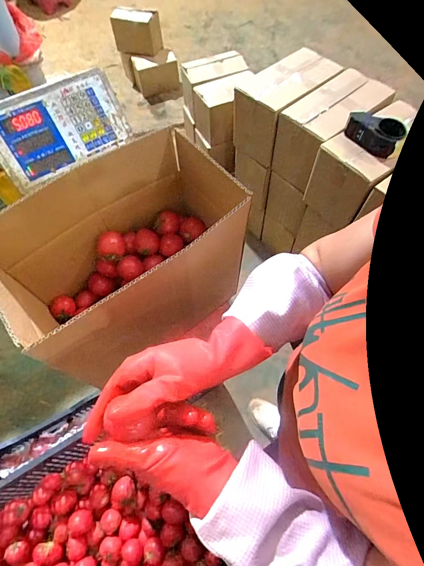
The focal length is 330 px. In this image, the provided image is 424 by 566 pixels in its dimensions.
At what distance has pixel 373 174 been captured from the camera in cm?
87.0

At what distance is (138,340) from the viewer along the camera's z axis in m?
0.534

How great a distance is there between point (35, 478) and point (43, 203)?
611 millimetres

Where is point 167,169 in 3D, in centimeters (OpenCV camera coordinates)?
(-7.8, -19.9, 57.2)

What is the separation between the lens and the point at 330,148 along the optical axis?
898mm

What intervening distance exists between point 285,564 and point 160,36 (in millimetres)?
2372

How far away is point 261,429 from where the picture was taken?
3.708 feet

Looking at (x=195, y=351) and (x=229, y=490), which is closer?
(x=229, y=490)

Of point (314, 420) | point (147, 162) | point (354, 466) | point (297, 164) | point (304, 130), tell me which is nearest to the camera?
point (354, 466)

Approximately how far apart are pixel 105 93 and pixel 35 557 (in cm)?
94.6

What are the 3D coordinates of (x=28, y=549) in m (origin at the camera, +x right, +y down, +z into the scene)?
(-0.388, 0.562, 0.691)

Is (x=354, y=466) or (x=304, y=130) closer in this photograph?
(x=354, y=466)

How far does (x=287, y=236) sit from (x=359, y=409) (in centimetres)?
107.8

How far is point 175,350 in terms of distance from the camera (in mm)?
344

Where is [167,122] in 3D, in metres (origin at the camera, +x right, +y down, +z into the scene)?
(-0.270, -0.966, 1.971)

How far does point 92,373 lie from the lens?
531 millimetres

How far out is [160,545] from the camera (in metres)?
0.723

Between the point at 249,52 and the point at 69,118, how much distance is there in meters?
2.055

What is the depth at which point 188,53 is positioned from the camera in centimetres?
229.4

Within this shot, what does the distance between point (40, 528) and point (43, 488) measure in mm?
88

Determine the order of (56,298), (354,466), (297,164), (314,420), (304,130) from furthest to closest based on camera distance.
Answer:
(297,164)
(304,130)
(56,298)
(314,420)
(354,466)

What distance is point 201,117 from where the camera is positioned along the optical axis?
134.9 cm

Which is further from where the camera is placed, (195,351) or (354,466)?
(195,351)
